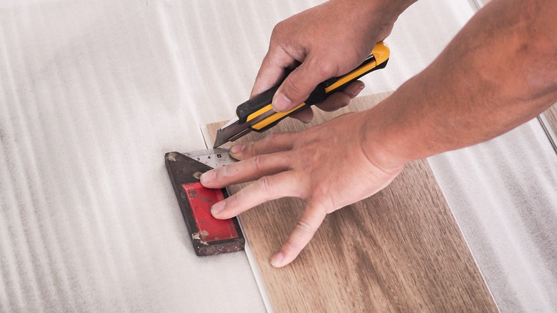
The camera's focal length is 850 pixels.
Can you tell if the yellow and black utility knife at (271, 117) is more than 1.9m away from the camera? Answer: no
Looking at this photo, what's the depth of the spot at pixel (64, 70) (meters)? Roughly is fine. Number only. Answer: 0.78
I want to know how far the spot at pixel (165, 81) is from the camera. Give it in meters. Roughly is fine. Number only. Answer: 0.81
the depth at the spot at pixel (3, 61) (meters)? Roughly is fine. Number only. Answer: 0.77
